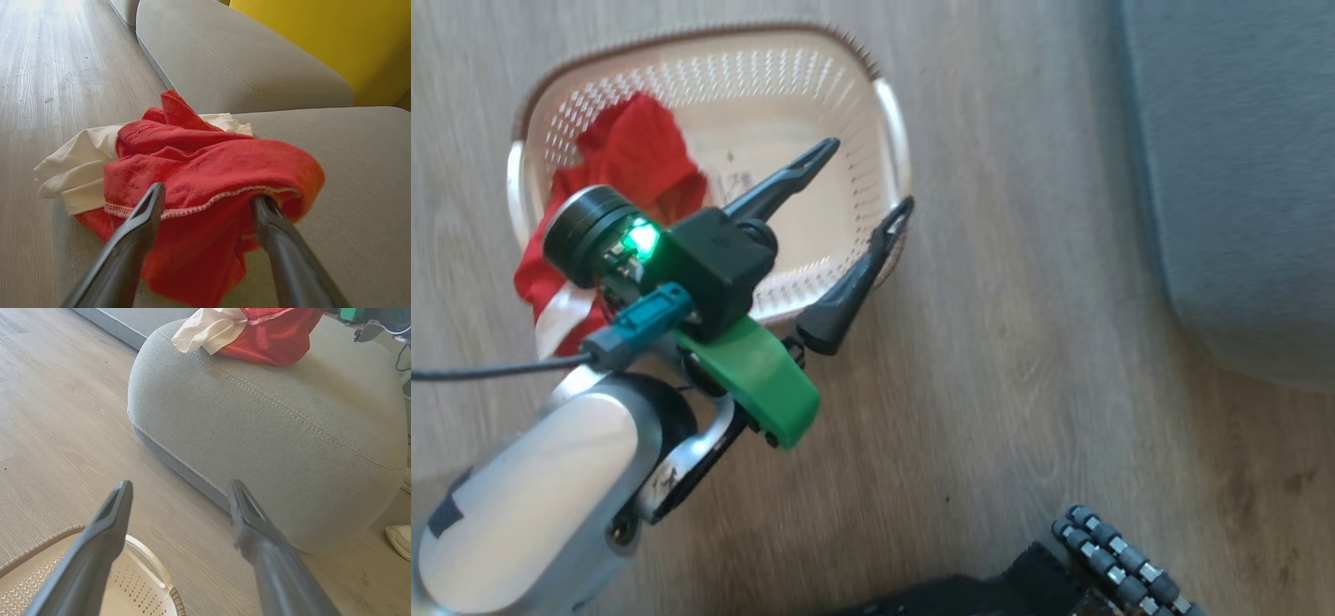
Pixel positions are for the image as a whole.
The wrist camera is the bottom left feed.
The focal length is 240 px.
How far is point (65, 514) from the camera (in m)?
0.526
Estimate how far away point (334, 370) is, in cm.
47.4
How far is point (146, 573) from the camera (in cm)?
35.6
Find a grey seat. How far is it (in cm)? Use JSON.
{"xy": [267, 426], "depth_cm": 41.3}
